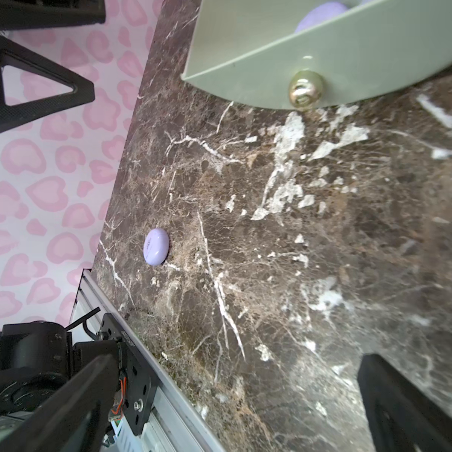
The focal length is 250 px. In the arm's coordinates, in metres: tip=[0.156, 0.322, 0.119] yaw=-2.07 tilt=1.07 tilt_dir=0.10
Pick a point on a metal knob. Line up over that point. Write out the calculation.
Metal knob: at (305, 83)
Where the gripper would land: (354, 352)
Offset right in the image ≈ 0.019 m (measured parallel to the ground, though from here the point appears left of the landing spot)
Offset up in the image ≈ 0.151 m
Image right, in the arm's axes = (cos(yaw), sin(yaw)) = (cos(-2.07), sin(-2.07)) = (-0.479, -0.878)
Image up, in the arm's axes = (-sin(yaw), cos(yaw)) = (0.878, -0.479)
Move = offset right × image right + offset up × image up = 0.019 × (-0.479, -0.878) + 0.151 × (0.878, -0.479) = (0.123, -0.089) m
Target = tip + move = (0.156, 0.322) + (0.123, -0.089) = (0.279, 0.233) m
Length of the move = √(0.123² + (-0.089)²) = 0.152 m
Lined up before the move (within 0.02 m)? 0.152 ≥ 0.02, so no
